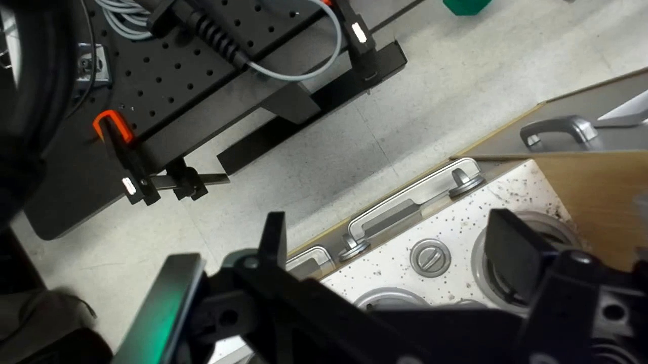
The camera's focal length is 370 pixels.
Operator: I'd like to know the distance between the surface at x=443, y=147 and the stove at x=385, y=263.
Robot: 62.3 centimeters.
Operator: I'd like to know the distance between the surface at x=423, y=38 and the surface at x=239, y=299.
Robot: 106.5 centimeters.
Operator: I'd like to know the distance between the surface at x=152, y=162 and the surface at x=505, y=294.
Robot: 46.8 centimeters.
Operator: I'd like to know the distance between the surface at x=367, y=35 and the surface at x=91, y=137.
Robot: 31.5 centimeters.
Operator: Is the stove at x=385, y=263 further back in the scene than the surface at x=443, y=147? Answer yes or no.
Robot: No.
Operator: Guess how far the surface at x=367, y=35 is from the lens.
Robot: 32.4 centimeters.
